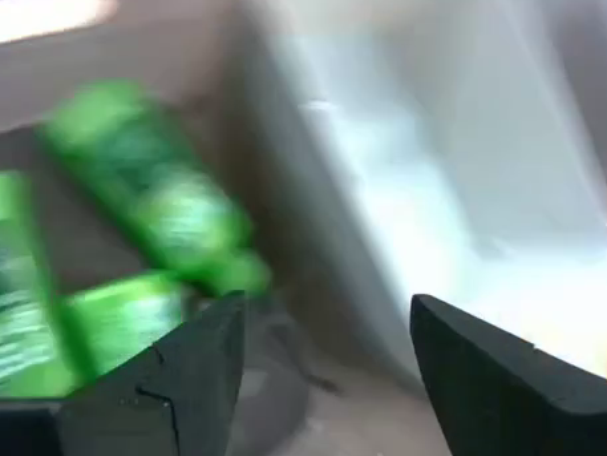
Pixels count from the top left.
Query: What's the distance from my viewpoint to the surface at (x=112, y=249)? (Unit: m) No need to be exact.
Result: Approx. 0.17m
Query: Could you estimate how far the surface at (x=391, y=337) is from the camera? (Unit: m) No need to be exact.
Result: Approx. 0.15m
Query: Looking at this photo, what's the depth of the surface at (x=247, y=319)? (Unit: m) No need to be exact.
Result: Approx. 0.20m
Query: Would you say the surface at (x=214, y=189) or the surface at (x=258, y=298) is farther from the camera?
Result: The surface at (x=258, y=298)
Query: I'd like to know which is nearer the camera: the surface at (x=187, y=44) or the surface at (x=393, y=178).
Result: The surface at (x=187, y=44)
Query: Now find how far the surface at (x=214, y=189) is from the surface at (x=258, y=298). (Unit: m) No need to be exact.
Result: Approx. 0.06m
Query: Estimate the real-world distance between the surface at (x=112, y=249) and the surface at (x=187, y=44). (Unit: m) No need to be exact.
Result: Approx. 0.10m
